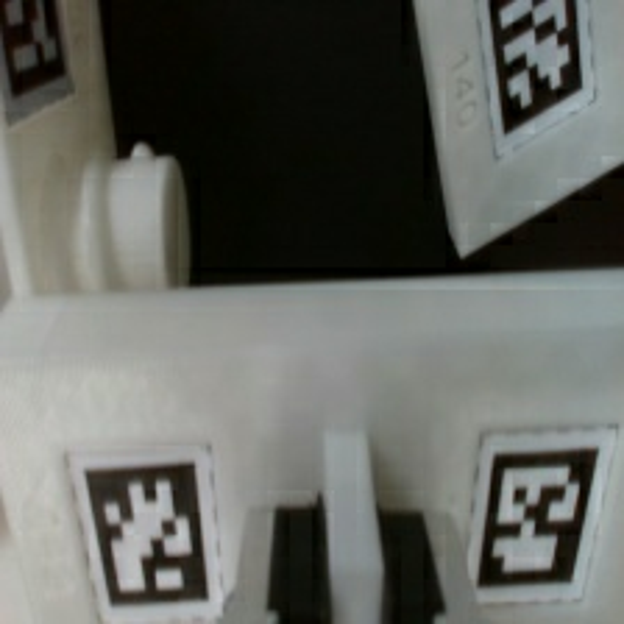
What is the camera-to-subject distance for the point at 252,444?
2.92 inches

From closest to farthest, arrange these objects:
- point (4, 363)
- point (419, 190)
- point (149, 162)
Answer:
point (4, 363) < point (149, 162) < point (419, 190)

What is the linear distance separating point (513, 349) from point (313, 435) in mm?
34

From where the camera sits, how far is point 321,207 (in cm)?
13.0

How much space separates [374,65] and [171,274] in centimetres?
6.3

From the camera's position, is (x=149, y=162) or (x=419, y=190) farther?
(x=419, y=190)

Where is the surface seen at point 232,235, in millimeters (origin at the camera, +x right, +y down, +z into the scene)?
(-25, -12, 132)

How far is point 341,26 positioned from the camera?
119 mm

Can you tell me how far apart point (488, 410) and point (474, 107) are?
0.179 feet

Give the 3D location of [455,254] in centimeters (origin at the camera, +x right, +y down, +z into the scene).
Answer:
(4.2, -0.9, 13.2)

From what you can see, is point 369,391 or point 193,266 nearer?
point 369,391

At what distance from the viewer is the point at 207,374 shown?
7.1cm

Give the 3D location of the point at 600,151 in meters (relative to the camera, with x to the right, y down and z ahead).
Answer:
(0.072, -0.022, 0.113)

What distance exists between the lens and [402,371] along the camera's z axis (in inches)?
2.81

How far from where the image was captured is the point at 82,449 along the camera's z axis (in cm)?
7.3

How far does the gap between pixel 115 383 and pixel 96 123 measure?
2.38 inches

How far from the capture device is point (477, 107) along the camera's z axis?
111 millimetres

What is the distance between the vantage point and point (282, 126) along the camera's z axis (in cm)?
12.5

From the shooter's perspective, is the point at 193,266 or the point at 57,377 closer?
the point at 57,377

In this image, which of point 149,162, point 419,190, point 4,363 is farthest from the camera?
point 419,190

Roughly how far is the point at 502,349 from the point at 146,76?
0.330 feet

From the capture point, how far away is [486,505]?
7.9 cm

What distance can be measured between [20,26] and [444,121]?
0.094 meters
